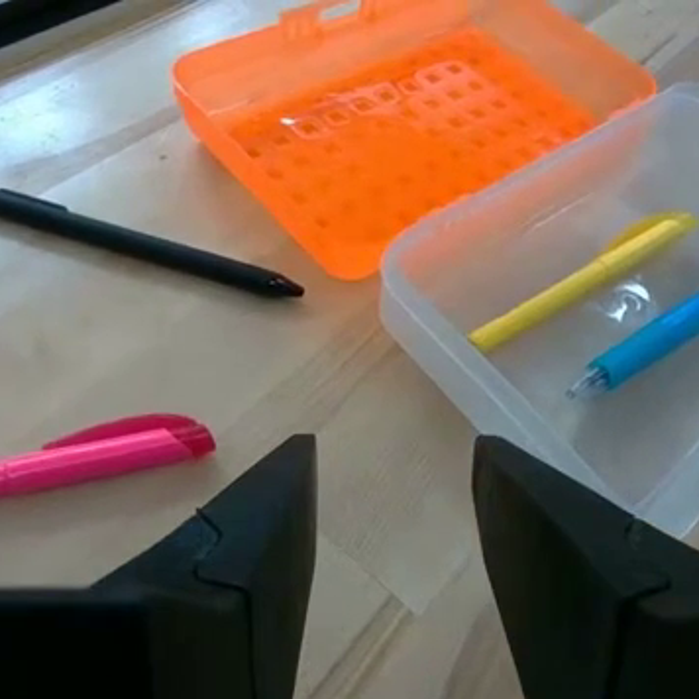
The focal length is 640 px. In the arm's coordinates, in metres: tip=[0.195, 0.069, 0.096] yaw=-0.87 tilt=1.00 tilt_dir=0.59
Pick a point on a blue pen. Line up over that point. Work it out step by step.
Blue pen: pixel (688, 321)
Spot straight below the gripper: (327, 622)
Gap right in the picture ≈ 0.145 m
Gap up in the picture ≈ 0.118 m
Picture right, in the arm's axes = (cos(yaw), sin(yaw)) = (cos(-0.87), sin(-0.87)) = (0.645, -0.764)
Picture up, in the arm's axes = (-sin(yaw), cos(yaw)) = (0.764, 0.645)
Move = gap right * picture right + gap up * picture up = 0.145 * (0.645, -0.764) + 0.118 * (0.764, 0.645) = (0.184, -0.035) m
Goal = tip + move = (0.195, 0.069) + (0.184, -0.035) = (0.379, 0.034) m
Distance to move = sqrt(0.184^2 + (-0.035)^2) = 0.187 m
Lined up before the move (within 0.02 m)? 0.187 >= 0.02, so no
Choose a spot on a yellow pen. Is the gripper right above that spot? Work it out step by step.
Yellow pen: pixel (584, 279)
Spot straight below the gripper: (327, 622)
Gap right in the picture ≈ 0.105 m
Gap up in the picture ≈ 0.137 m
Picture right, in the arm's axes = (cos(yaw), sin(yaw)) = (cos(-0.87), sin(-0.87)) = (0.645, -0.764)
Picture up, in the arm's axes = (-sin(yaw), cos(yaw)) = (0.764, 0.645)
Move = gap right * picture right + gap up * picture up = 0.105 * (0.645, -0.764) + 0.137 * (0.764, 0.645) = (0.172, 0.008) m
Goal = tip + move = (0.195, 0.069) + (0.172, 0.008) = (0.367, 0.077) m
Distance to move = sqrt(0.172^2 + 0.008^2) = 0.172 m
Lined up (within 0.02 m)? 0.172 >= 0.02, so no
